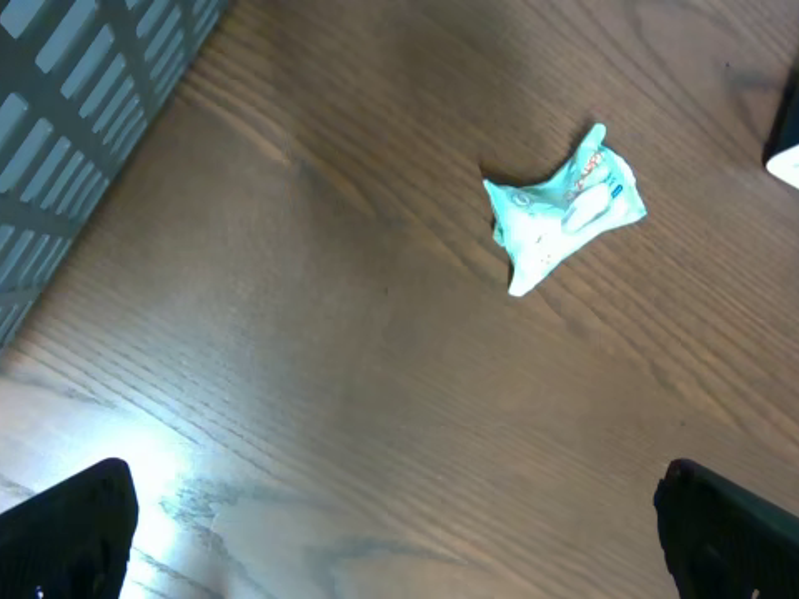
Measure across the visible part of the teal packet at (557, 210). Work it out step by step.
Actual size ≈ 10.7 cm
Endpoints: (496, 241), (633, 173)
Size in the image = √((633 − 496)² + (241 − 173)²) = 153 px
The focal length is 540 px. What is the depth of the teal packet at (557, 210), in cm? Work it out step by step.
Distance = focal length × actual size / size in the image = 540 × 10.7 / 153 = 37.8 cm
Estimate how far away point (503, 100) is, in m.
0.39
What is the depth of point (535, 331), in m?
0.39
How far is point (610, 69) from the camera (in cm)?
40.8
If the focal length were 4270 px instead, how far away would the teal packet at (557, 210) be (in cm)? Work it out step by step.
Distance = focal length × actual size / size in the image = 4270 × 10.7 / 153 = 298.6 cm
